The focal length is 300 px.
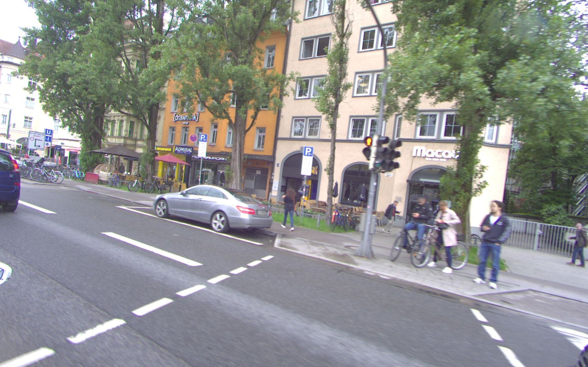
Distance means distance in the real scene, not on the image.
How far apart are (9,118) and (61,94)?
5164 centimetres

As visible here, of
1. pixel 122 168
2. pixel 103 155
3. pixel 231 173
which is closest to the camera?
pixel 231 173

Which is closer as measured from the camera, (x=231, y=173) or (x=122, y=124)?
(x=231, y=173)

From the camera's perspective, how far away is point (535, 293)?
257 inches

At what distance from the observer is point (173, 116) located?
103 ft

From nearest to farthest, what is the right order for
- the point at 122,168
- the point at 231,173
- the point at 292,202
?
the point at 292,202 < the point at 231,173 < the point at 122,168

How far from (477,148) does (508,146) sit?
8.21 m

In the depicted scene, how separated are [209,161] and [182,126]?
7.25 metres

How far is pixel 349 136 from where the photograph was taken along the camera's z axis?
21.2m

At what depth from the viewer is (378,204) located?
1967cm

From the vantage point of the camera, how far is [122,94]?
60.4 feet

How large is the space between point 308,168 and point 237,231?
4.42 m

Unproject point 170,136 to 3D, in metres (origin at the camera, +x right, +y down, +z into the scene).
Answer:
(-13.08, -5.62, 31.76)

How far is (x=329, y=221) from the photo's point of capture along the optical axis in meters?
12.4

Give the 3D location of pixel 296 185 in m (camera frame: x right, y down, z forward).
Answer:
(0.11, -0.49, 24.01)

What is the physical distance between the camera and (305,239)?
9611mm

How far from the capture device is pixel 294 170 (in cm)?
2336

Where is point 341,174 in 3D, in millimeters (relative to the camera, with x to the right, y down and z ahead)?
(3244, -1185, 21299)

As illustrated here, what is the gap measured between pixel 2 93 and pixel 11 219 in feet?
241

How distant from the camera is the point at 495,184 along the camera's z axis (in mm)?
16510

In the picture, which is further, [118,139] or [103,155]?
[118,139]

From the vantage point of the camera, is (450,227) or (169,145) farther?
(169,145)

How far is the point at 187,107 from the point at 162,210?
278 inches
